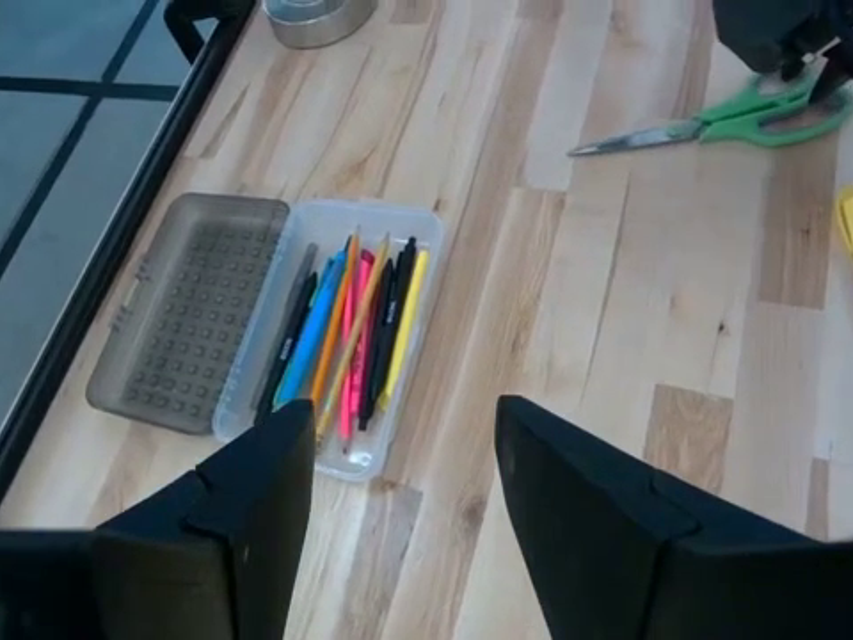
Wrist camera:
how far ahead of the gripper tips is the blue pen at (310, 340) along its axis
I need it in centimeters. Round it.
33 cm
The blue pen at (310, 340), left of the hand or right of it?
Left
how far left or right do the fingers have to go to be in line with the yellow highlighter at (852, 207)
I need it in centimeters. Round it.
Right: 33 cm
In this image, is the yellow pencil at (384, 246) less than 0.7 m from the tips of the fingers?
Yes
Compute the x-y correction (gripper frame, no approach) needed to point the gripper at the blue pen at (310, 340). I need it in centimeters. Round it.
Left: 5 cm and down: 11 cm
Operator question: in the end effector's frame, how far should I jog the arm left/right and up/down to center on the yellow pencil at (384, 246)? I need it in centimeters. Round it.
Right: 1 cm and down: 4 cm
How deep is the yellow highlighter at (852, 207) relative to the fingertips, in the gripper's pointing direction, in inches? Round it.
12 in
